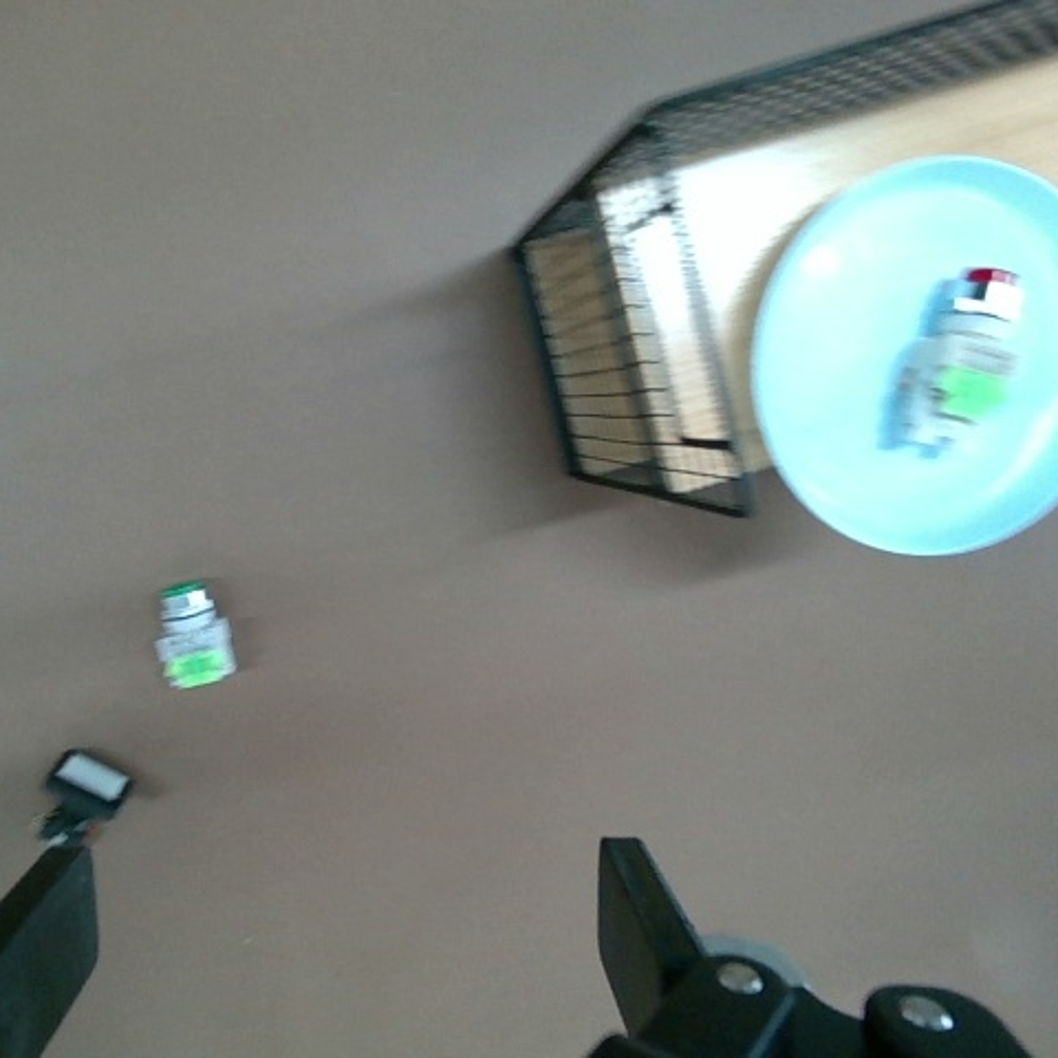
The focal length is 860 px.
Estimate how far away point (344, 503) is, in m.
0.566
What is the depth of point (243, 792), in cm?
58.9
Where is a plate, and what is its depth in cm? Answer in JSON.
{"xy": [862, 274], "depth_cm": 40.1}
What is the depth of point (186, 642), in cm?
54.4
